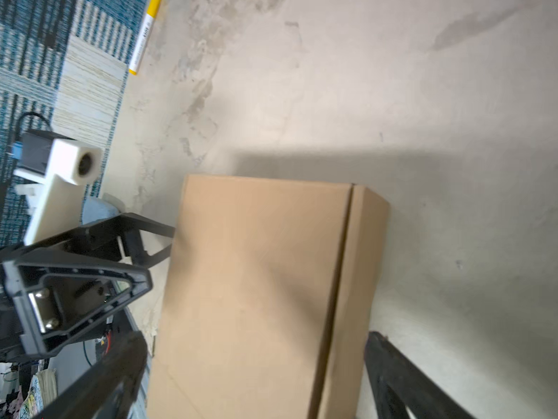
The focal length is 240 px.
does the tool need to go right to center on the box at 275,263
Yes.
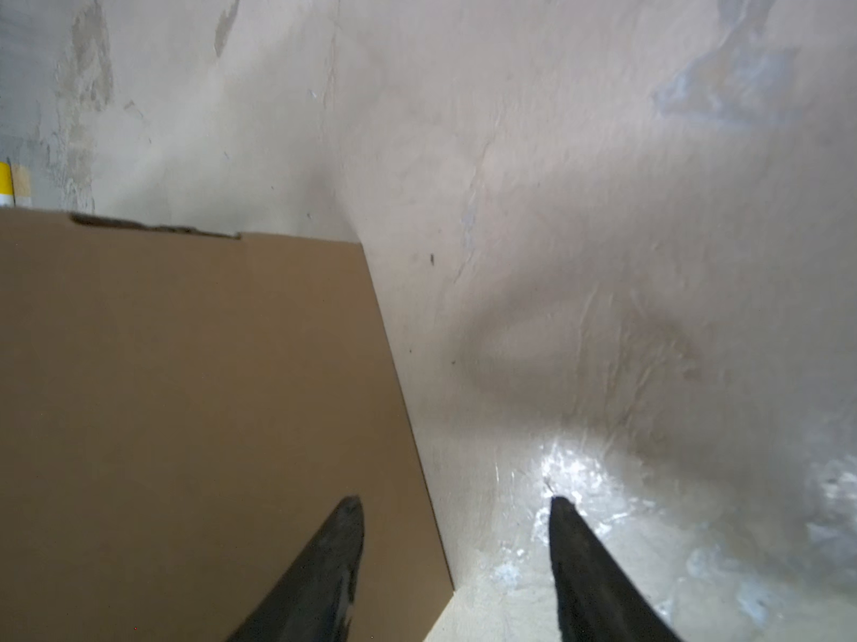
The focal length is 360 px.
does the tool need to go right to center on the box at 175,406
No.
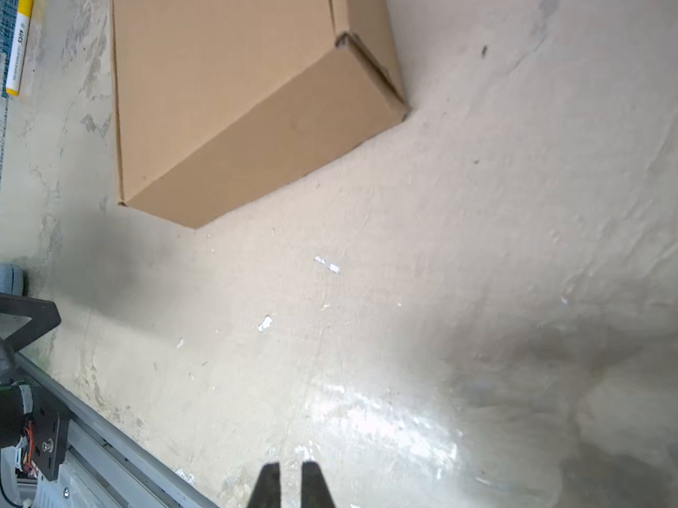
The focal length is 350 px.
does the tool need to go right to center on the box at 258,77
No.
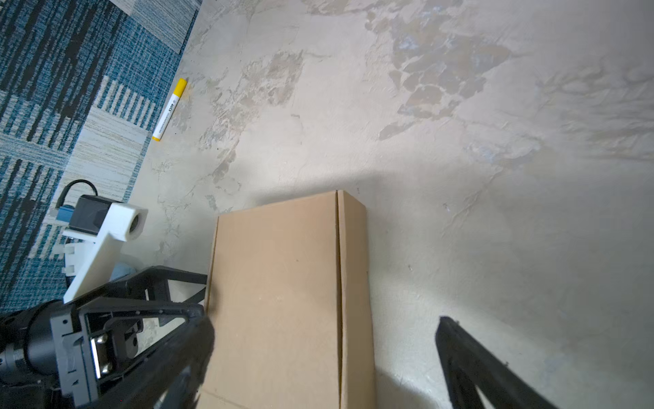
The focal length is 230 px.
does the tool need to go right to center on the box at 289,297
No.
